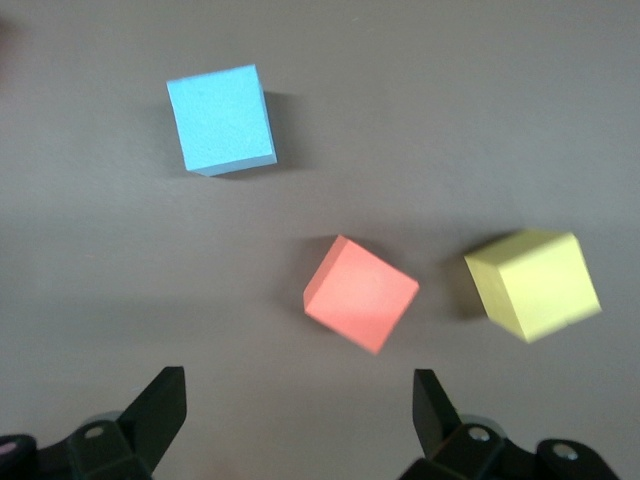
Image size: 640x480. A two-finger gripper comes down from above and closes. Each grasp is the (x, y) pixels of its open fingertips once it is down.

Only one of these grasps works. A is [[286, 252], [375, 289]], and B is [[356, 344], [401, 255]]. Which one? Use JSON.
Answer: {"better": "B", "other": "finger_hits_object"}

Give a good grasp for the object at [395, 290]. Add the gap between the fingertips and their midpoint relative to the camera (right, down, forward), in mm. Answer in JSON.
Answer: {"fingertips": [[333, 330], [378, 242]], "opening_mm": 80, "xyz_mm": [26, 34, 312]}

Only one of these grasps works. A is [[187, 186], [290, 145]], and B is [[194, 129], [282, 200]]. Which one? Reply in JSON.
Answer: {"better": "A", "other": "finger_hits_object"}

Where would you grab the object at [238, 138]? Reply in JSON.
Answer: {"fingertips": [[175, 137], [283, 115]]}

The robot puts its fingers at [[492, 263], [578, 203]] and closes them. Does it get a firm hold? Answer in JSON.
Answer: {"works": false, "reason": "finger_hits_object"}

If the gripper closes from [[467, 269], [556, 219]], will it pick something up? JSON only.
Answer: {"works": true}

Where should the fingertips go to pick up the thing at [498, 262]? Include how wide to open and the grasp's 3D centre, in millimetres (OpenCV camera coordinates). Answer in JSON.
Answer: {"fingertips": [[506, 334], [518, 229]], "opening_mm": 88, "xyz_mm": [156, 31, 317]}

